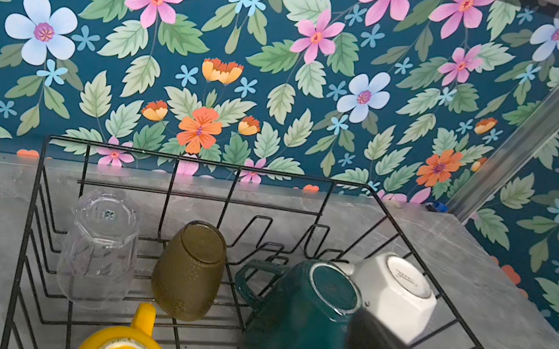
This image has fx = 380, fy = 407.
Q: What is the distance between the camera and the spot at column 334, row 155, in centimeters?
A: About 74.2 cm
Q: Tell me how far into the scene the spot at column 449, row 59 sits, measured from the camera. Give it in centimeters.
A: About 68.6 cm
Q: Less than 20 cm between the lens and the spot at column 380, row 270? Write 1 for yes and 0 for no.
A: 0
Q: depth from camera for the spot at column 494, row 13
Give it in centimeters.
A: About 65.2 cm
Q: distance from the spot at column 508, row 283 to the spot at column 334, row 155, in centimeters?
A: About 33.5 cm
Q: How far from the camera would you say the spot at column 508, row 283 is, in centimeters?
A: About 80.8 cm
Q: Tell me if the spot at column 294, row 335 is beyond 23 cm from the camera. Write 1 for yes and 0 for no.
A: 1
